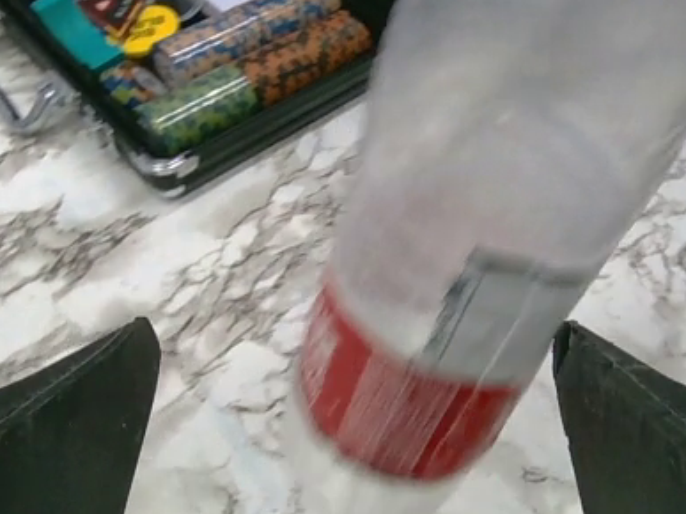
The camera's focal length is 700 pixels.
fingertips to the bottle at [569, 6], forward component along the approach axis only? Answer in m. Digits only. 0.020
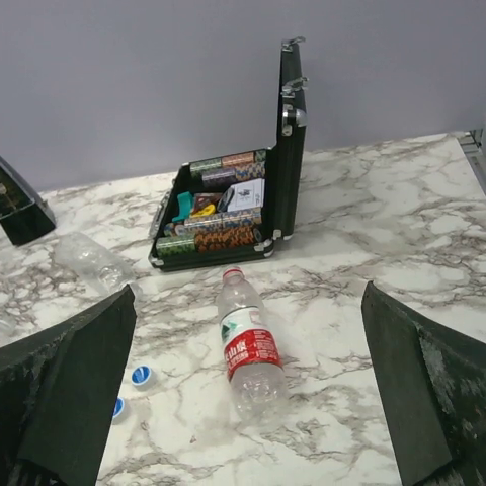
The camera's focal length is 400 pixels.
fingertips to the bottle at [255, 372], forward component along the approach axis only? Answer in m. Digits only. 0.093
